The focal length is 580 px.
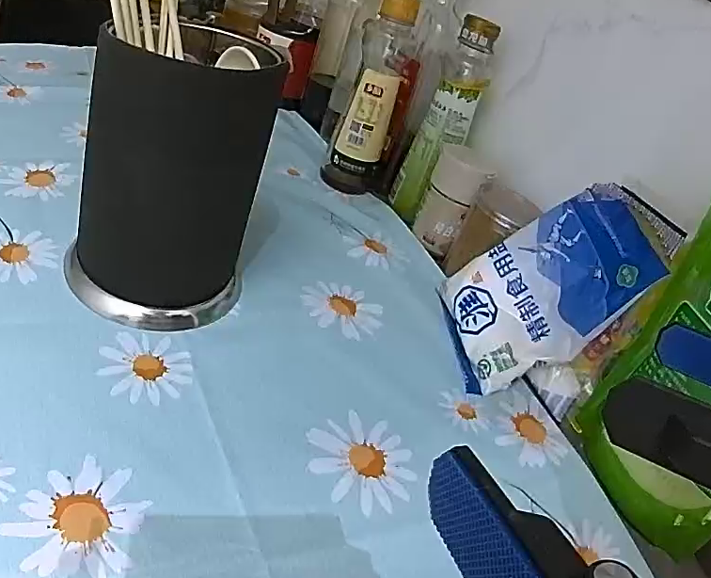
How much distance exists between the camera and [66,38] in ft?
3.30

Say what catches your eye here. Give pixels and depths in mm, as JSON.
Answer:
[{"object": "blue-white salt bag", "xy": [547, 295], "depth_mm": 415}, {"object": "daisy tablecloth", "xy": [30, 379], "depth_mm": 269}, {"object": "black utensil holder", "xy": [176, 177], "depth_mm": 287}]

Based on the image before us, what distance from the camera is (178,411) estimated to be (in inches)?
11.56

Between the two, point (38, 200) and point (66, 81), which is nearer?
point (38, 200)

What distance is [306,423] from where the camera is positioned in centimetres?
32.2

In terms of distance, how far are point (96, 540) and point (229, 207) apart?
193 millimetres

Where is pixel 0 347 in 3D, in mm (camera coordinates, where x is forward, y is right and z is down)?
(276, -194, 33)

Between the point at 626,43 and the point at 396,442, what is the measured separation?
0.35 meters

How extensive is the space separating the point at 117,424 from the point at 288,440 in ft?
0.30

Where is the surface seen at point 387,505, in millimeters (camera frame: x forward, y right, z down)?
(296, 21, 114)

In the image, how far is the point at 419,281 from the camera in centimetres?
48.3

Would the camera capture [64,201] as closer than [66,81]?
Yes

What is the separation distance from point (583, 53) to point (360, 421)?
0.35 meters

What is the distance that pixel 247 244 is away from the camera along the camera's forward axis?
44.2 centimetres

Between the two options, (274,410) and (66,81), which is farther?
(66,81)

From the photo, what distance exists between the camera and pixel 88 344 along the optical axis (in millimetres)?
306

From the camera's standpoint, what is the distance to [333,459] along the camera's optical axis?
0.31m

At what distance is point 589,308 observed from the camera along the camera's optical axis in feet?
1.26
